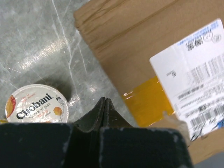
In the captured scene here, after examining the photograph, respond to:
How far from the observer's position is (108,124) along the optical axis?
78mm

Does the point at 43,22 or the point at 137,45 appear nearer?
the point at 137,45

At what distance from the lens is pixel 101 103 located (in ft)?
0.40

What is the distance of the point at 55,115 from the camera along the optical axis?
0.770ft

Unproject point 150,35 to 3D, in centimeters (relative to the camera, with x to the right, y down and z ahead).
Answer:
(3.9, -4.9, 13.7)

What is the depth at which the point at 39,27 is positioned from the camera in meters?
0.24

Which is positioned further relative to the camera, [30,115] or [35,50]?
[35,50]

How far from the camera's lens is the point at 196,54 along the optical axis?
14.3cm

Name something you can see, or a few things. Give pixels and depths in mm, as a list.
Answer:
- Chobani yogurt cup (35, 103): 224 mm

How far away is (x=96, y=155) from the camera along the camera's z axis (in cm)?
6.3

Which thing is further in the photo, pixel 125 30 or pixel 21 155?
pixel 125 30

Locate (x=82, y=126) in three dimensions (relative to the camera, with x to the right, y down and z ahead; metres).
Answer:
(-0.016, 0.023, 0.074)

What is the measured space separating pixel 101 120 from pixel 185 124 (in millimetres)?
135

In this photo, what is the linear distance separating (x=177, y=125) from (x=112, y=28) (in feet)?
0.47

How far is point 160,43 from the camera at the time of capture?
13.9 centimetres

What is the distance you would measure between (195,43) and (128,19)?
73mm

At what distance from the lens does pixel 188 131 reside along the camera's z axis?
177mm

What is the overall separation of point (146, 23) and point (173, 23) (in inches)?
1.04
